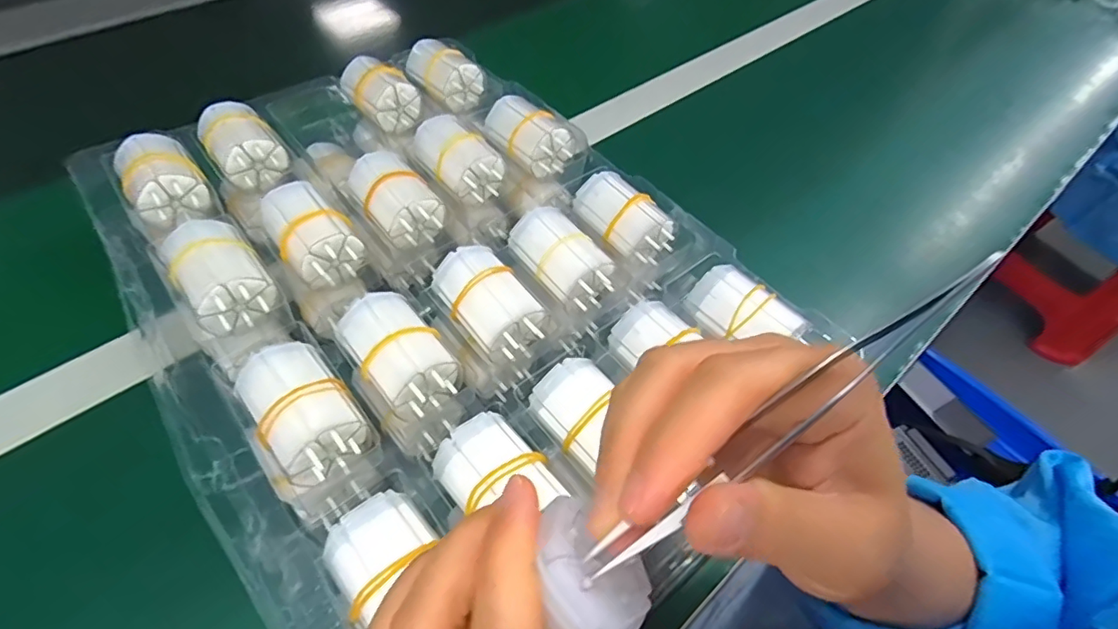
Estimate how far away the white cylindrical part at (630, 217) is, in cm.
33.6
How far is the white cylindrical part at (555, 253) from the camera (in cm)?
31.8
